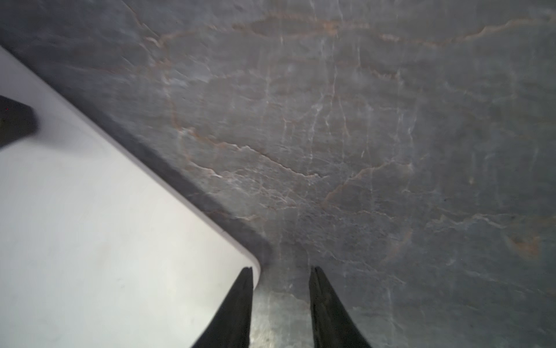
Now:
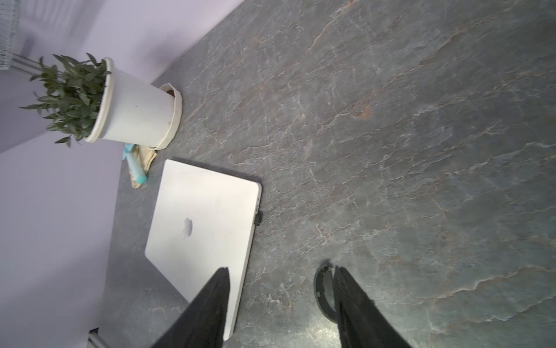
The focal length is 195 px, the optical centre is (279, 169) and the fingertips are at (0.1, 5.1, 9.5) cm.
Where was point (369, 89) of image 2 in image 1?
[550, 209]
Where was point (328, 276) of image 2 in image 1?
out of view
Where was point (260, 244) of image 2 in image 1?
out of view
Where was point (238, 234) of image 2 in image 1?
out of view
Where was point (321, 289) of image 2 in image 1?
out of view
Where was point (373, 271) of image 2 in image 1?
out of view
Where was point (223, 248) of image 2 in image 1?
out of view
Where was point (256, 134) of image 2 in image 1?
[281, 129]
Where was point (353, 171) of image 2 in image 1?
[474, 343]
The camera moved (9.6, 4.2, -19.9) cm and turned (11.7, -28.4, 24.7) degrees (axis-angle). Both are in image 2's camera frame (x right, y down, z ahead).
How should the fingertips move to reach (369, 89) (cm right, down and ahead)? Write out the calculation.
Same point in image 1: (550, 209)
Lens distortion: small
Corrected for the turn = (550, 209) rotated by (-11.7, 28.4, -24.7) degrees = (1728, -136)
Parallax in x = 1728 − 369 = 1359 px
Pixels from centre = 1728 − 279 = 1449 px
Depth = (focal length × move right − pixels from centre × move ahead) / parallax = (195 × 9.6 − 1449 × (-19.9)) / 1359 = (1872 − (-28835.1)) / 1359 = 30707.1 / 1359 = 22.6 cm
Right of the camera ≈ 10.5 cm
Down from the camera ≈ -8.6 cm
Offset = (right, down, depth) − fingertips = (10.5, -8.6, 22.6) − (0.1, 5.1, 9.5) = (10.4, -13.7, 13.1) cm
Between the fingers? no
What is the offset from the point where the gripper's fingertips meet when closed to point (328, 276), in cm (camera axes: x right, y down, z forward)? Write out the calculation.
Same point in image 1: out of view, so can't triangulate
Estimated depth ≈ 21.9 cm
Right of the camera ≈ 5.5 cm
Down from the camera ≈ 11.2 cm
Offset = (right, down, depth) − fingertips = (5.5, 11.2, 21.9) − (0.1, 5.1, 9.5) = (5.4, 6.1, 12.4) cm
Between the fingers? no
